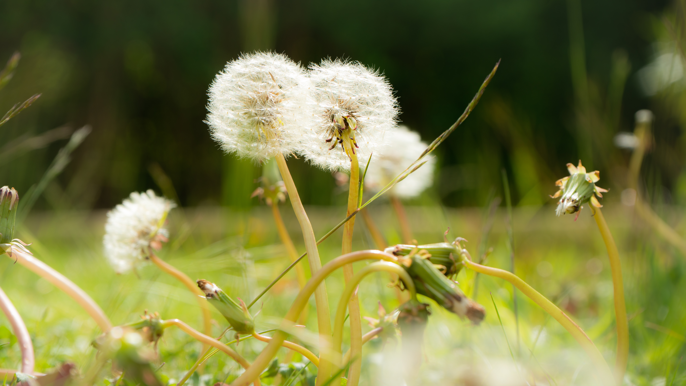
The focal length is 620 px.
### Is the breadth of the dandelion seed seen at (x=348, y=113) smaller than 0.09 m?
yes

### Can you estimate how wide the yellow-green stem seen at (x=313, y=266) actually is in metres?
0.004 m

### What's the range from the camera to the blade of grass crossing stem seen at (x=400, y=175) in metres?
0.213 m

